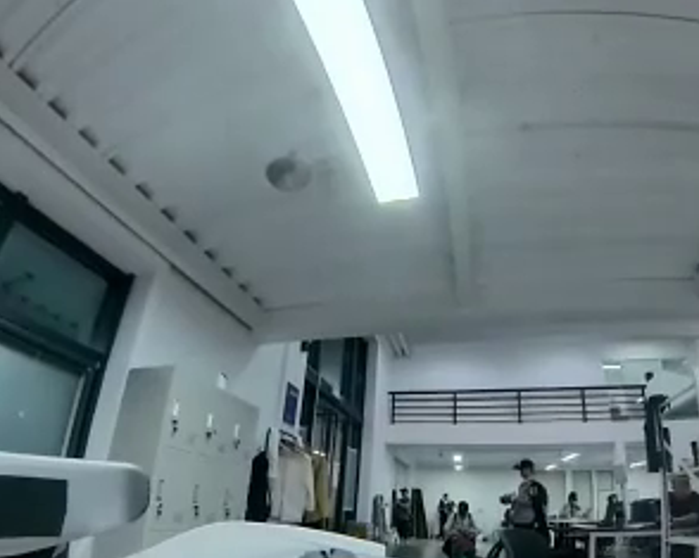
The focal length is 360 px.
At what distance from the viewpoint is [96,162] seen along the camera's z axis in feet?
5.97

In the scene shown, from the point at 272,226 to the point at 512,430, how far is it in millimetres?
4075

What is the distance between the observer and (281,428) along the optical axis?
3.43 metres

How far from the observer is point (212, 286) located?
269.9 cm

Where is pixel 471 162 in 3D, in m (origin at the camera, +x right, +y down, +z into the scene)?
(0.620, -0.611, 1.852)

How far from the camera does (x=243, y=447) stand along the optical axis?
7.012 ft

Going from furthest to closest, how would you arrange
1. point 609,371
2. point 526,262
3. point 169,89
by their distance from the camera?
point 609,371 > point 526,262 > point 169,89

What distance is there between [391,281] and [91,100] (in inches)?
87.65

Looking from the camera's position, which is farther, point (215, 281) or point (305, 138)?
point (215, 281)

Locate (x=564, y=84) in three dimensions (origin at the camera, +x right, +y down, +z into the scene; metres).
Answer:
(0.907, -0.877, 1.430)

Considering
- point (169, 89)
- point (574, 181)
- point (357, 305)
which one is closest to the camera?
point (169, 89)

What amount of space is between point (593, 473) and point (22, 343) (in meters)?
6.39

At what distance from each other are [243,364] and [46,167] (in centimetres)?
210.9

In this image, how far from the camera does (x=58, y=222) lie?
6.175 feet

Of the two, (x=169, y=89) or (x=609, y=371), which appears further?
(x=609, y=371)

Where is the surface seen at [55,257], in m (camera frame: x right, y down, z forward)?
(-1.867, -0.240, 1.967)

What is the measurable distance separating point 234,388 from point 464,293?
1997 mm

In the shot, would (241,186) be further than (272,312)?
No

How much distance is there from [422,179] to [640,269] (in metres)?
1.77

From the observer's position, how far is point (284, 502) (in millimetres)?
2751

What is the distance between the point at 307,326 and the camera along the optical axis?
3115 mm

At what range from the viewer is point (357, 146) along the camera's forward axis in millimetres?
1444

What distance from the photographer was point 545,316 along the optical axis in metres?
2.57
